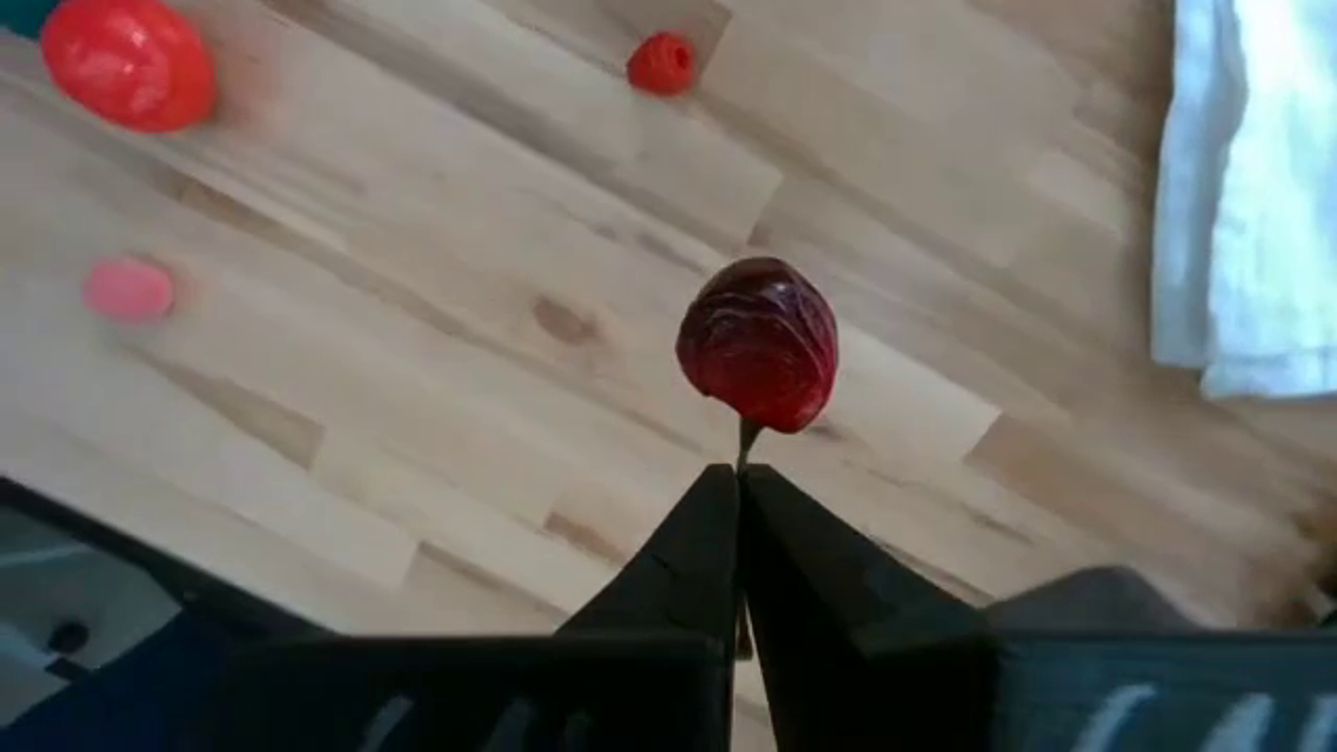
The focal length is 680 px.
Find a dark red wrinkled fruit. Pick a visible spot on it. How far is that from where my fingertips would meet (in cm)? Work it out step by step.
Where the fingertips would meet: at (748, 492), depth ≈ 10.9 cm
Dark red wrinkled fruit: at (757, 343), depth ≈ 10.5 cm
Forward = object depth − fingertip depth = 10.5 − 10.9 = -0.4 cm
Right of the fingertips ≈ 0.1 cm
Down from the fingertips ≈ -2.4 cm
Distance = √(forward² + right² + down²) = √((-0.4)² + 0.1² + (-2.4)²) = 2.4 cm
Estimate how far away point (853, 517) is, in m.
0.347
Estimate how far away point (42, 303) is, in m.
0.350
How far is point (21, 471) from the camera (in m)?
0.391
